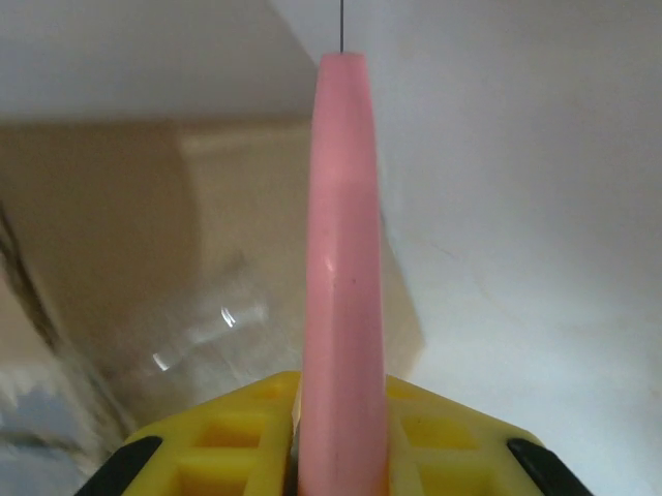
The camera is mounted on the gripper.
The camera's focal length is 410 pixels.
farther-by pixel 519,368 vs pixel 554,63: 0.038 meters
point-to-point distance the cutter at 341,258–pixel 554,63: 0.155 meters
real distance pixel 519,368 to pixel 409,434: 0.157 meters
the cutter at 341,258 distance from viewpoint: 0.065 meters
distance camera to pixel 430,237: 0.206 meters
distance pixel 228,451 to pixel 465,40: 0.184 meters
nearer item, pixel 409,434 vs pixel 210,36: pixel 409,434
